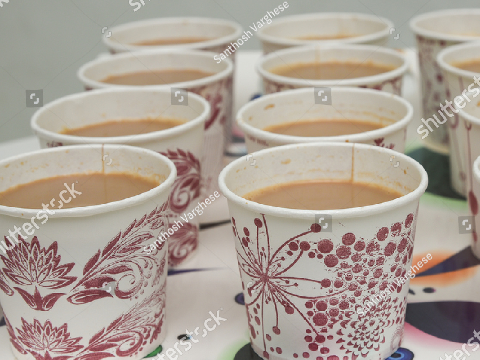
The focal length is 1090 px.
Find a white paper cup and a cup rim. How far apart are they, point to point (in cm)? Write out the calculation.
White paper cup: at (323, 256), depth ≈ 36.8 cm
Cup rim: at (334, 211), depth ≈ 36.2 cm
Offset across the image ≈ 1.6 cm
Depth offset = 36.8 - 36.2 = 0.6 cm
Distance = √(offset across the image² + depth offset²) = √(1.6² + 0.6²) = 1.7 cm
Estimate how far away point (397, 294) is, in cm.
38.9
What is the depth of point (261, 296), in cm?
38.8
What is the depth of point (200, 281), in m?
0.455
